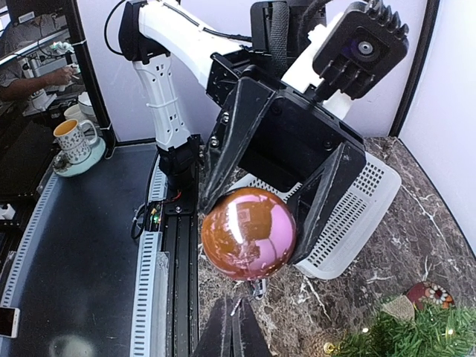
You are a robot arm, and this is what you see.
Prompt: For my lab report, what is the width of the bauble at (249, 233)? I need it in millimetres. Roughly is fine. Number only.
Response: 45

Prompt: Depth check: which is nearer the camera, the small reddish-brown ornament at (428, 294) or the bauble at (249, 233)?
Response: bauble

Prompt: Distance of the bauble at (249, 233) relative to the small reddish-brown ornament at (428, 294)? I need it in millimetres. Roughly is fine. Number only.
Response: 549

